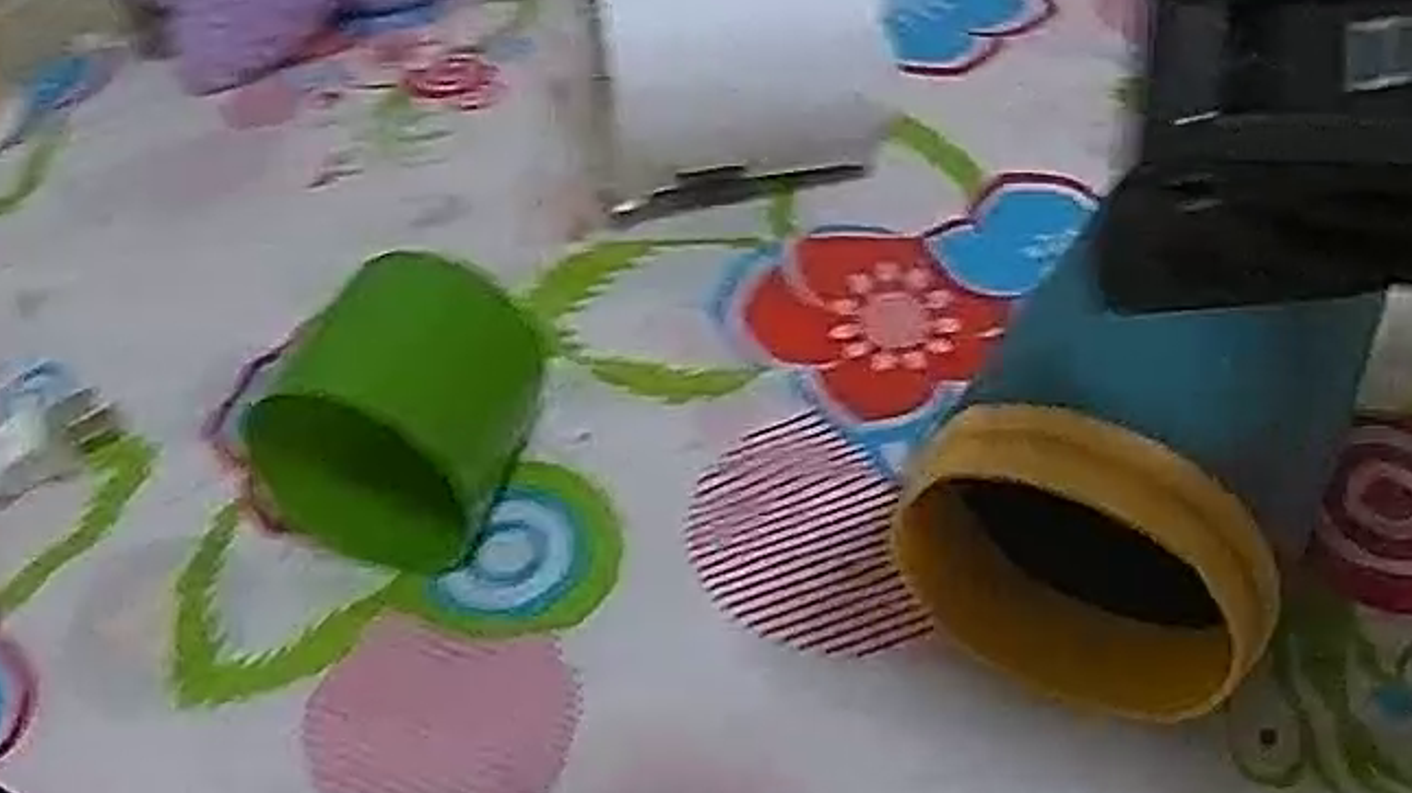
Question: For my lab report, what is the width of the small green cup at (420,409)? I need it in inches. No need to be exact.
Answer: Roughly 2 inches.

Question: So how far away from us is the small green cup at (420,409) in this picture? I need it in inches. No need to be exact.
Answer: Roughly 10 inches.

